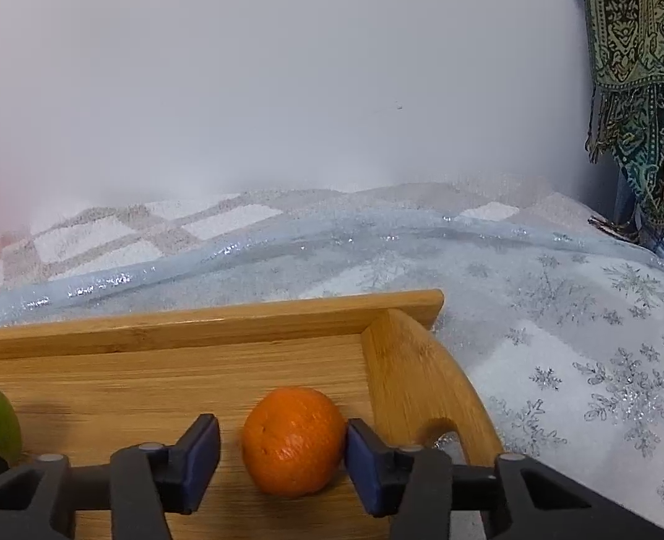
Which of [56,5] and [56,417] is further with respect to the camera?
[56,5]

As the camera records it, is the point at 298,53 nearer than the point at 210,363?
No

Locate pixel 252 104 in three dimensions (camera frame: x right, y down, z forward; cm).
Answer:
(-8.2, -17.8, 46.9)

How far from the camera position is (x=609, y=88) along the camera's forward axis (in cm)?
40.3

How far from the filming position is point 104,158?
1.567 ft

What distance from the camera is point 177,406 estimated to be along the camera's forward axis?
0.20m

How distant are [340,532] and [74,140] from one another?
0.50 meters

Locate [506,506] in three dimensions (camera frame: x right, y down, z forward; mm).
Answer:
(32, 41, 71)

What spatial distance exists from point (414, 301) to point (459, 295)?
0.07m

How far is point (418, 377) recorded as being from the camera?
17.9 centimetres

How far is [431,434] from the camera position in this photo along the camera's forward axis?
162 mm

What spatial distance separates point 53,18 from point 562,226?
0.56m

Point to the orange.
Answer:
[293,441]

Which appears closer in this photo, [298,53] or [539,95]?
[298,53]

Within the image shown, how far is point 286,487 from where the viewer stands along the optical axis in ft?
0.47

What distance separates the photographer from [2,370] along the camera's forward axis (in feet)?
0.71

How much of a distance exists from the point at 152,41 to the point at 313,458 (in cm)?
44.9

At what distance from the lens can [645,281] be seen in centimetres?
29.9
